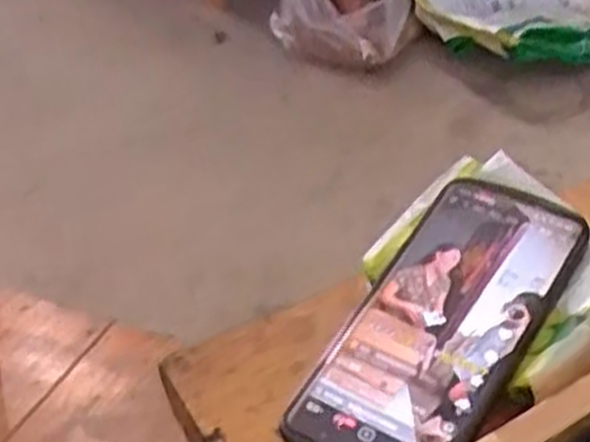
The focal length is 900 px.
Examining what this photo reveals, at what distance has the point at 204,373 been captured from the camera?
1.411 ft

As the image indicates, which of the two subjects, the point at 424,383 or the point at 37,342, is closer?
the point at 424,383

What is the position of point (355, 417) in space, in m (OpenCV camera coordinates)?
(0.026, 0.085, 0.382)

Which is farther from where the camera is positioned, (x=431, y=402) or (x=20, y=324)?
(x=20, y=324)

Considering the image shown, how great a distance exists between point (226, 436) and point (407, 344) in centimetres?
9.2

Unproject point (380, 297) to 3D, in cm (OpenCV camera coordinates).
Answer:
(4.1, 3.7, 42.3)

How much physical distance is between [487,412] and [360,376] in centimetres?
5.8

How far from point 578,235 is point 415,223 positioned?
3.22 inches

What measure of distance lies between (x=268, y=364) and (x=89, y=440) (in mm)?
274

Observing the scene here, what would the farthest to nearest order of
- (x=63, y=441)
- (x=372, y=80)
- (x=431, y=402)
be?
(x=372, y=80), (x=63, y=441), (x=431, y=402)

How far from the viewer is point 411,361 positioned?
1.306 ft

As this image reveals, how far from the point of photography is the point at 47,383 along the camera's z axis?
714 millimetres

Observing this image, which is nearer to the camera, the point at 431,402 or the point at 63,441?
the point at 431,402

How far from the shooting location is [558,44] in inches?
67.62

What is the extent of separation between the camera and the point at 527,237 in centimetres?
42.9

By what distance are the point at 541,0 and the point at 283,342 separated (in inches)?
67.78

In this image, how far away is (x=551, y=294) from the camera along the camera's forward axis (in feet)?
1.34

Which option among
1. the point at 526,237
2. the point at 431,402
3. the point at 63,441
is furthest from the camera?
the point at 63,441

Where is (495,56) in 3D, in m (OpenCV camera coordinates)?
(0.399, -0.328, 1.777)

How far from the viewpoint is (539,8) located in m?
1.97

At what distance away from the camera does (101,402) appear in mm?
684

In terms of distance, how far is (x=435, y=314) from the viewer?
0.41 meters

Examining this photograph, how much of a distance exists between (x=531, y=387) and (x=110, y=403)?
39.1 centimetres
